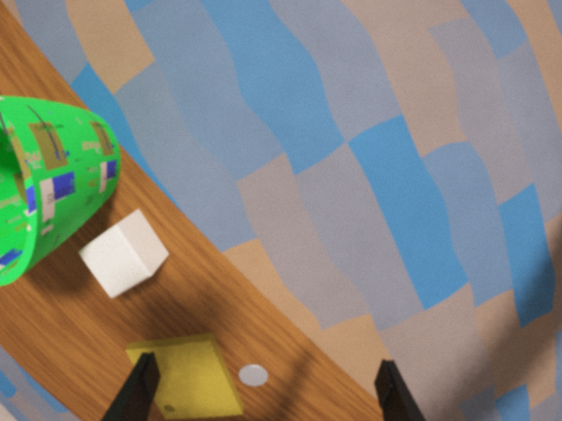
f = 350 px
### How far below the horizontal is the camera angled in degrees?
74 deg

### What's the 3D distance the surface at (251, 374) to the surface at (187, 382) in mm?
47 millimeters

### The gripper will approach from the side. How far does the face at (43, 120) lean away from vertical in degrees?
3 deg

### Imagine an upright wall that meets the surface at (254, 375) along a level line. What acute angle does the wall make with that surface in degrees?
90 deg

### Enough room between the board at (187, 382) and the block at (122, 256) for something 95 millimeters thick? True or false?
false

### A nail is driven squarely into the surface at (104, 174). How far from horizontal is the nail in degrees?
8 deg

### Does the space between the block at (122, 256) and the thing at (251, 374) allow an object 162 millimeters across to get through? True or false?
false

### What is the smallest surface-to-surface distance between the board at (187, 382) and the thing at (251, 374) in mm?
7 millimeters

